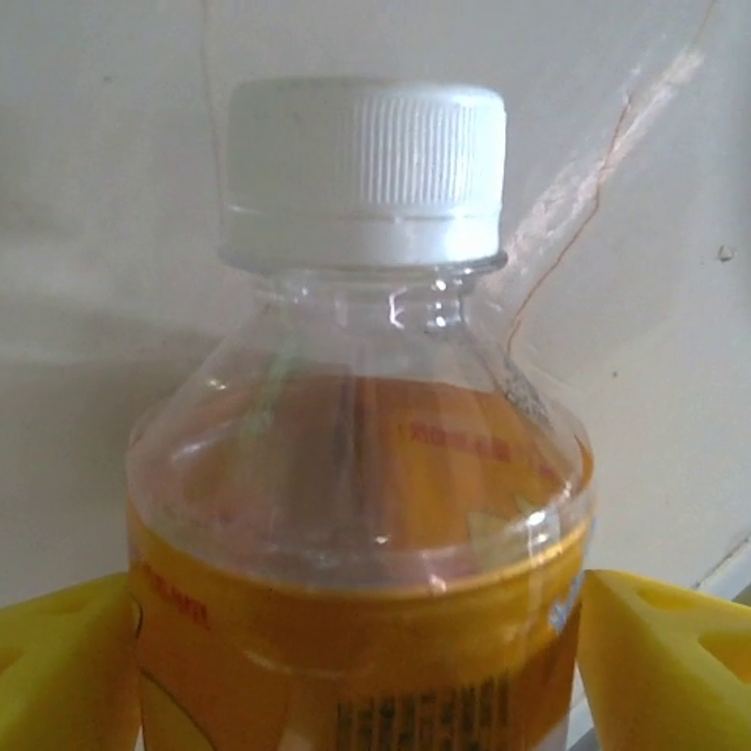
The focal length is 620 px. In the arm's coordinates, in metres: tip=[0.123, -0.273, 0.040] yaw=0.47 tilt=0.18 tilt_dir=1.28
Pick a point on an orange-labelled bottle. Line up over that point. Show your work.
Orange-labelled bottle: at (354, 518)
Going straight down, the gripper lands at: (347, 519)
Error right in the picture ≈ -0.003 m
Error up in the picture ≈ 0.026 m
Picture right, in the arm's axes = (cos(yaw), sin(yaw)) = (cos(0.47), sin(0.47)) = (0.892, 0.453)
Picture up, in the arm's axes = (-sin(yaw), cos(yaw)) = (-0.453, 0.892)
Move = error right × picture right + error up × picture up = -0.003 × (0.892, 0.453) + 0.026 × (-0.453, 0.892) = (-0.014, 0.022) m
Goal = tip + move = (0.123, -0.273) + (-0.014, 0.022) = (0.109, -0.251) m
Length of the move = √((-0.014)² + 0.022²) = 0.026 m
Lined up before the move (within 0.02 m)? 0.026 ≥ 0.02, so no
